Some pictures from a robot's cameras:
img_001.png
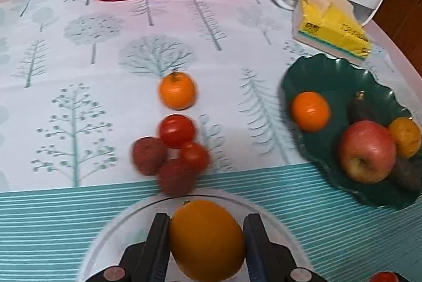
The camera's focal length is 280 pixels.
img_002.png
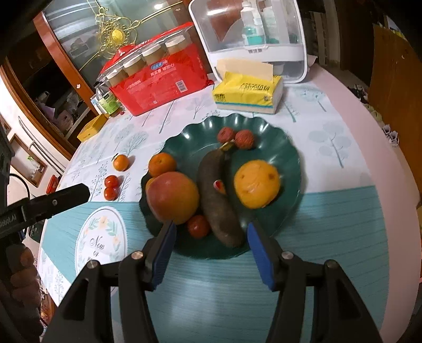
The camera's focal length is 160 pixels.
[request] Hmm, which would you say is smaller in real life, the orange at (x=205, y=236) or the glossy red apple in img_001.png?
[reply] The orange.
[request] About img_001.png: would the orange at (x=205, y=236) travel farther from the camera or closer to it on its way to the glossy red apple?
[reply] Farther.
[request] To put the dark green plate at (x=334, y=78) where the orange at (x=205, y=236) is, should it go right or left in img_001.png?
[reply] Left.
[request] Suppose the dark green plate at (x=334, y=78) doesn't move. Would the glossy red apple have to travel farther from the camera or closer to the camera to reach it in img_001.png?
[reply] Farther.
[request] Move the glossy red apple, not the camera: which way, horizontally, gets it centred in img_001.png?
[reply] Left.
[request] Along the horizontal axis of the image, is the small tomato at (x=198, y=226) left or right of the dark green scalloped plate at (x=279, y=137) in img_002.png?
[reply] Left.
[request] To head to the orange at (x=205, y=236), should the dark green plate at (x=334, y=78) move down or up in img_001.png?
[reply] Down.
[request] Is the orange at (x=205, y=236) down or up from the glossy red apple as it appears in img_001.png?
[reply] Down.
